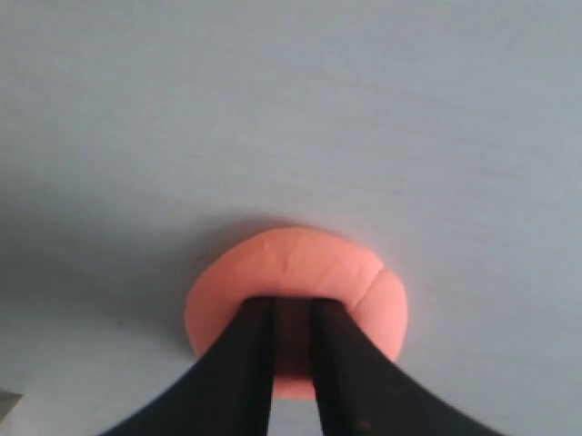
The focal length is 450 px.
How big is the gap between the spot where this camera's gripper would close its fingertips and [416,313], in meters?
0.033

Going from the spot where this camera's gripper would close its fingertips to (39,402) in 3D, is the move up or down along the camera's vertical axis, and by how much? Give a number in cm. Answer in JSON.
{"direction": "down", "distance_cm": 2.7}

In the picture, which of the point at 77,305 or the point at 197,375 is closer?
the point at 197,375

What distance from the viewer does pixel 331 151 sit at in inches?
4.34

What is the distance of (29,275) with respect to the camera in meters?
0.123

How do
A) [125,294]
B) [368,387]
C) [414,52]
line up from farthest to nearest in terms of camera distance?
[125,294]
[414,52]
[368,387]

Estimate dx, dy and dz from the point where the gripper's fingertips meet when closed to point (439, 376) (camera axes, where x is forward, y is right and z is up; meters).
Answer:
(0.007, 0.041, -0.016)

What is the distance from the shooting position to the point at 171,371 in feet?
0.427

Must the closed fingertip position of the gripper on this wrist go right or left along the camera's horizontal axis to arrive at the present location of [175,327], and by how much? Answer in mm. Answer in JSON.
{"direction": "left", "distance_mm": 34}

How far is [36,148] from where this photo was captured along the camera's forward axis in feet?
0.370

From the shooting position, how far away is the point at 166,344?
0.419 feet

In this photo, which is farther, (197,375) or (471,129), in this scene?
(471,129)

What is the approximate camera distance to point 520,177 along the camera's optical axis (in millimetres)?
111

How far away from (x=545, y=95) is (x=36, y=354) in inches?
5.95

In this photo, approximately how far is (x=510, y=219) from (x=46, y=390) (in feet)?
0.456

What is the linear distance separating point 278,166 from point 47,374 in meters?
0.093

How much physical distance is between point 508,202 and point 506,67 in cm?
3.3

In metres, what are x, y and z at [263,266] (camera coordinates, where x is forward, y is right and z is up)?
(0.106, -0.006, -0.016)

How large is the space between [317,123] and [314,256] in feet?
0.105

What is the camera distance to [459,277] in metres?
0.119

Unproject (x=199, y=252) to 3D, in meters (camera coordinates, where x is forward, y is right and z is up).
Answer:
(0.119, -0.024, -0.014)

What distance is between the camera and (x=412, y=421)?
63mm

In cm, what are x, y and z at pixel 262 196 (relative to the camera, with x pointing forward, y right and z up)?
(11.4, -0.7, 0.1)

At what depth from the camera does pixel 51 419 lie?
0.137m

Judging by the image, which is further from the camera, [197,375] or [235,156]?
[235,156]

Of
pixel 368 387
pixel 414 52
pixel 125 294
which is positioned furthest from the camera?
pixel 125 294

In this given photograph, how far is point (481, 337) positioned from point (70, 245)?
0.372 ft
